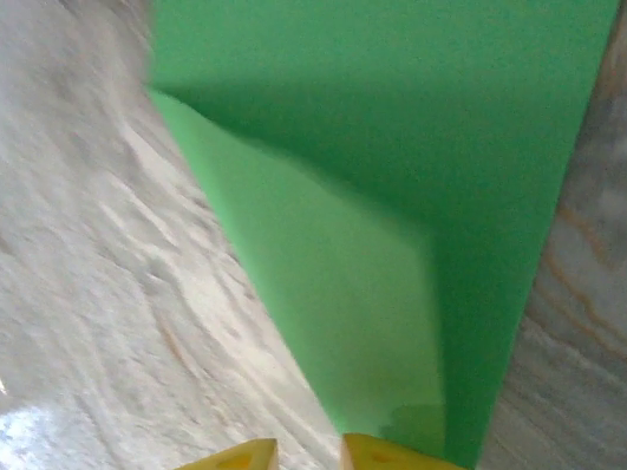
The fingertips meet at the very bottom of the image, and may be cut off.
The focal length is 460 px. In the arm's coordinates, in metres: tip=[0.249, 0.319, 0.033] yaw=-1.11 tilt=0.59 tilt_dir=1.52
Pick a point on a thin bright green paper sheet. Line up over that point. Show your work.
Thin bright green paper sheet: pixel (426, 115)
Going straight down, the gripper lands at: (350, 422)
Gap right in the image ≈ 0.017 m
Gap up in the image ≈ 0.068 m
Image right, in the arm's axes = (cos(yaw), sin(yaw)) = (cos(-1.11), sin(-1.11)) = (0.445, -0.896)
Image up, in the arm's axes = (-sin(yaw), cos(yaw)) = (0.896, 0.445)
Move = gap right * image right + gap up * image up = 0.017 * (0.445, -0.896) + 0.068 * (0.896, 0.445) = (0.068, 0.015) m
New position = tip + move = (0.249, 0.319) + (0.068, 0.015) = (0.317, 0.334) m
Distance to move = sqrt(0.068^2 + 0.015^2) = 0.070 m
Lined up before the move (within 0.02 m)? 0.070 >= 0.02, so no
